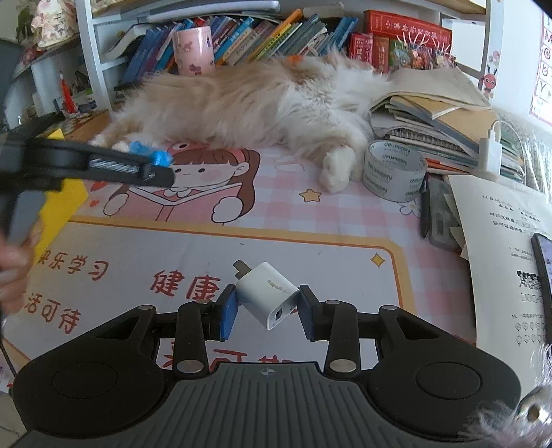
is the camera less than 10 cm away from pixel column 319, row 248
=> Nope
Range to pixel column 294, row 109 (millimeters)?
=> 339 mm
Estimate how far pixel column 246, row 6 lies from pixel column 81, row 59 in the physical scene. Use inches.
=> 31.6 in
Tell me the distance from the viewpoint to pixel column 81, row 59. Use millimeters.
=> 677 mm
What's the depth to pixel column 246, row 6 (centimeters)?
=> 41.7 cm
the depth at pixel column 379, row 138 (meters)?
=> 0.333 m
